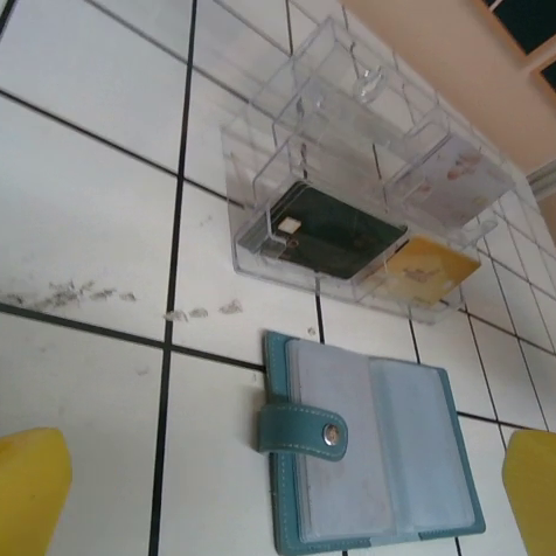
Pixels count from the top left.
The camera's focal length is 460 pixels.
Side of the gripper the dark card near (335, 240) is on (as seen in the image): right
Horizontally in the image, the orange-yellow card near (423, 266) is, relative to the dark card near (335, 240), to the right.
